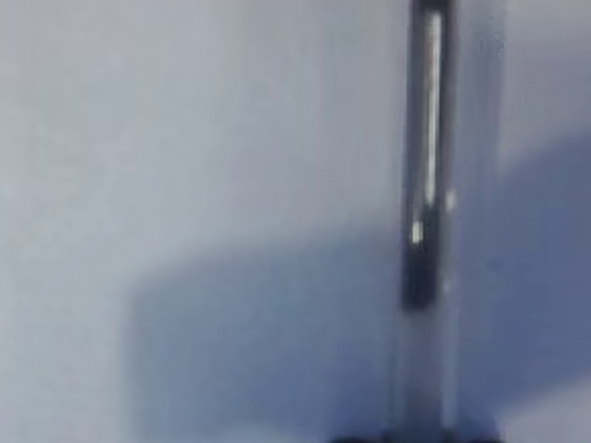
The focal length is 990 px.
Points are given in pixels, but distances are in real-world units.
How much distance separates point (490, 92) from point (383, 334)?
0.100 feet

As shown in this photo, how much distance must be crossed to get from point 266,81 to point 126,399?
0.137ft

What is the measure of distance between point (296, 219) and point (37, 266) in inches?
1.19

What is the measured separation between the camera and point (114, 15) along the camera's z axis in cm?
10.9

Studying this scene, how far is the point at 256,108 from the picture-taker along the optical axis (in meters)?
0.11

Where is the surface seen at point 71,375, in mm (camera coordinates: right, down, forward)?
(-26, 18, 121)

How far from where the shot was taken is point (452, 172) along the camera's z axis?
0.11 meters

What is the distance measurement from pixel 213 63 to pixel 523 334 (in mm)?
46

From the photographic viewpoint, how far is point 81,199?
0.12 metres

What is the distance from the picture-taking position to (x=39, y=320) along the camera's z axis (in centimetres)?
11.9

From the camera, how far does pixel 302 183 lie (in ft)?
0.36

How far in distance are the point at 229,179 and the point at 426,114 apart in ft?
0.08

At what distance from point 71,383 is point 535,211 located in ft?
0.19

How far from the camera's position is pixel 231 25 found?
0.11 metres

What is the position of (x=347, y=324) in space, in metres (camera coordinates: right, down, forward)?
(0.006, 0.012, 0.115)

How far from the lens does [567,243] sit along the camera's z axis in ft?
0.36

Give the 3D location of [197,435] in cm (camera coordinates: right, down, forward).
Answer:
(-1.2, 2.6, 12.1)

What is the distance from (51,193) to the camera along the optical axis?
0.378 feet
